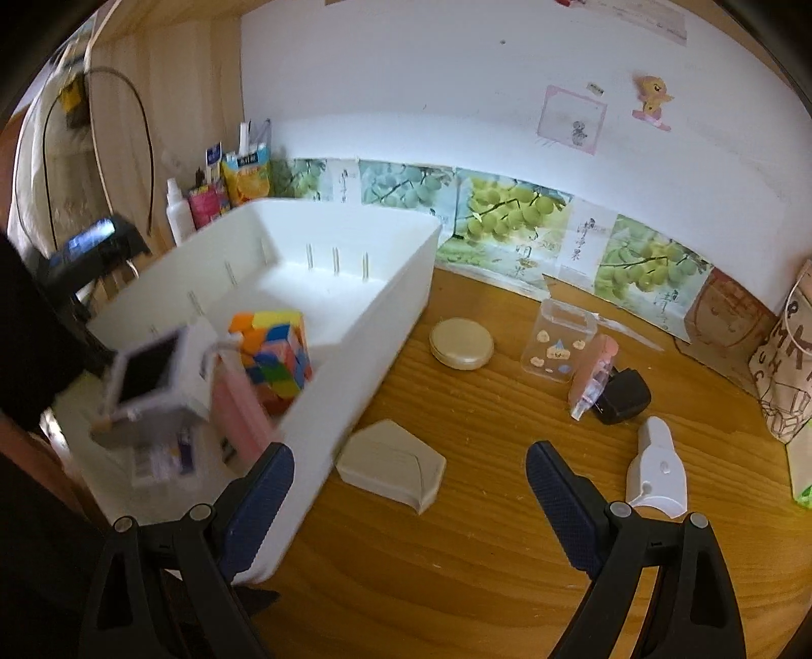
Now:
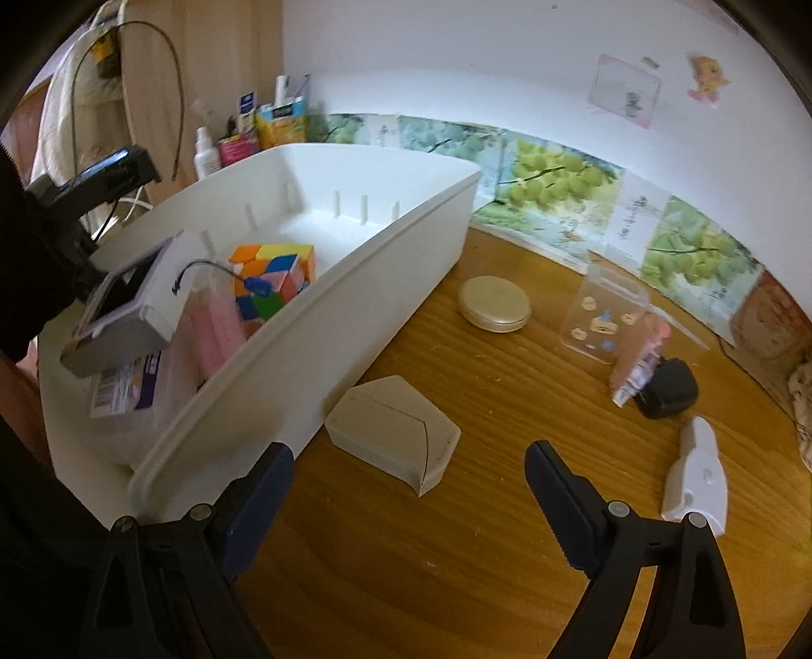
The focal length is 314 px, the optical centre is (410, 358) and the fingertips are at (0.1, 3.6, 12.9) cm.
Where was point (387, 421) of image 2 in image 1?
[386, 459]
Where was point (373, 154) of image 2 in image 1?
[341, 211]
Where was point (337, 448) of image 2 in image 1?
[348, 484]
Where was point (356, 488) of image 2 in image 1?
[367, 514]
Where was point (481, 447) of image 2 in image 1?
[464, 468]
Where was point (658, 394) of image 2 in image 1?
[611, 404]
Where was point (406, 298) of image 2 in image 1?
[388, 351]
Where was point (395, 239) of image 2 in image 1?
[381, 306]
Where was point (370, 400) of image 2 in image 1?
[369, 442]
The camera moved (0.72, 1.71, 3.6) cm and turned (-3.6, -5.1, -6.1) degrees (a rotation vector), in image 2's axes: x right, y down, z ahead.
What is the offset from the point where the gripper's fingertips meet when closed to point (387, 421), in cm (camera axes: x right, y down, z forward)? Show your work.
Match in image 1: (386, 459)
Lens distortion: small
With the camera's turn undone = (386, 459) rotated by (3.6, 5.1, 6.1) degrees = (405, 436)
Shift in x = 405 - 387 = 18 px
Pixels from centre = 405 - 410 = -5 px
Depth = (focal length * move right - pixels from centre * move ahead) / shift = (314 * 0.72 - (-5) * 3.6) / 18 = (226.08 - (-18)) / 18 = 244.08 / 18 = 13.6 cm
Right of the camera = (x - centre x) * depth / focal length = (387 - 410) * 13.6 / 314 = -1.0 cm
Down from the camera = (y - centre y) * depth / focal length = (421 - 358) * 13.6 / 314 = 2.7 cm
From the fingertips = (right, down, depth) - fingertips = (-1.0, 2.7, 13.6) - (0.1, 3.6, 12.9) = (-1.1, -0.9, 0.7) cm
Between the fingers? maybe
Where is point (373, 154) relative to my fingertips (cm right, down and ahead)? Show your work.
Match in image 1: (341, 211)
Lens distortion: too large to triangulate
Depth ≈ 24.7 cm
Right of the camera ≈ -3.5 cm
Down from the camera ≈ -19.1 cm
From the fingertips = (right, down, depth) - fingertips = (-3.5, -19.1, 24.7) - (0.1, 3.6, 12.9) = (-3.6, -22.7, 11.8) cm
Between the fingers? no
